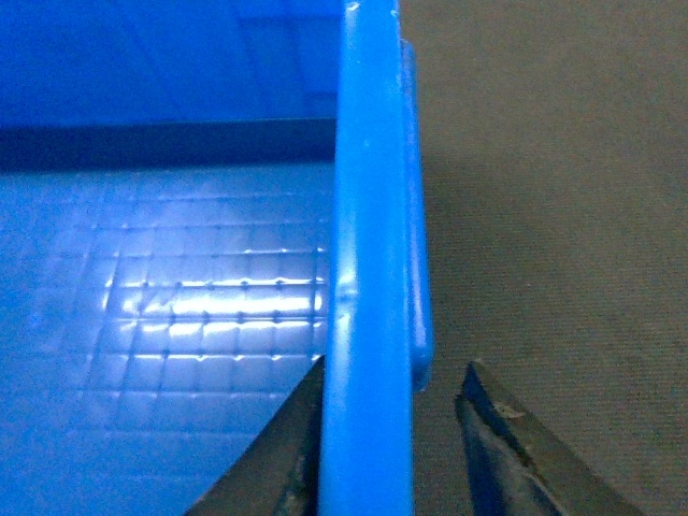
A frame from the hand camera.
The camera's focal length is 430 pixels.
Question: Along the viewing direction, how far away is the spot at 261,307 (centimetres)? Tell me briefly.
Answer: 25.2cm, roughly.

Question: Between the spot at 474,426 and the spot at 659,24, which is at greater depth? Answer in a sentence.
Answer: The spot at 659,24, it's more distant.

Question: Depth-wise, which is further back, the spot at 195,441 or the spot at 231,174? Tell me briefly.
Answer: The spot at 231,174.

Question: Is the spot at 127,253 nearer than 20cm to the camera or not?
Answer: no

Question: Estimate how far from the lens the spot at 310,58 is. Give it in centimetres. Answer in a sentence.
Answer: It's about 25.1cm away.

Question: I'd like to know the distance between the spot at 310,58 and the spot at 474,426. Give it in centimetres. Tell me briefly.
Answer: About 23.2cm.

